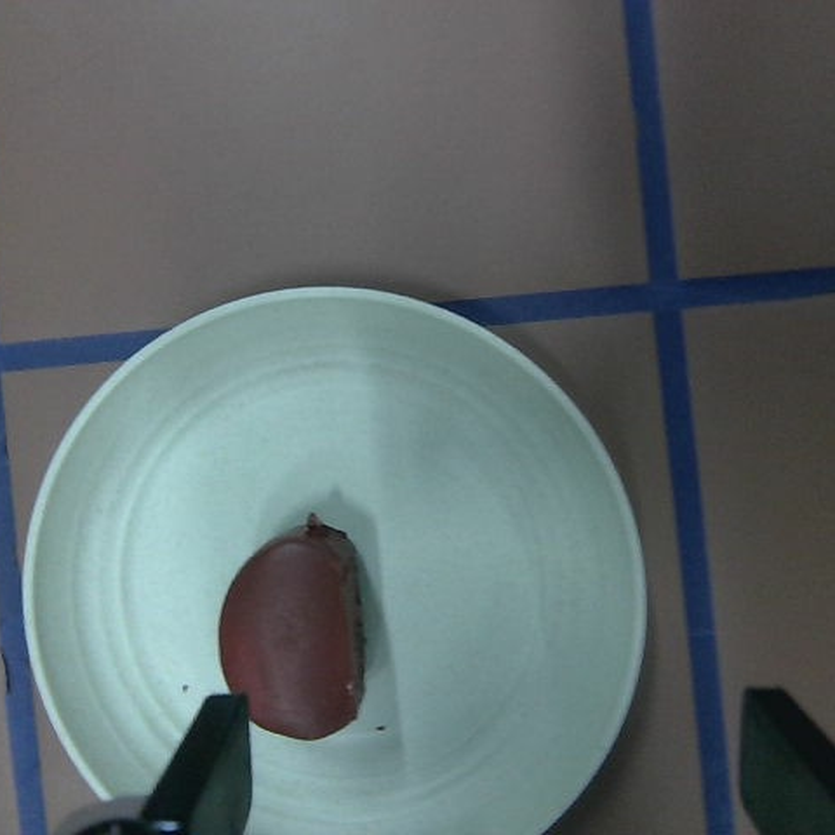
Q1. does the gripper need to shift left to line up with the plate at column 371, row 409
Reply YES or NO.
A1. YES

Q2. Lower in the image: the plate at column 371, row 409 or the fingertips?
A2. the fingertips

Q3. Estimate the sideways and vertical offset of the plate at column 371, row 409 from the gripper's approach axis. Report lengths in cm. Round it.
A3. left by 3 / up by 5

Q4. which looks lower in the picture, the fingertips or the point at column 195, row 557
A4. the fingertips

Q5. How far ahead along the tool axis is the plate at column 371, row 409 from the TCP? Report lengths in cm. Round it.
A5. 12

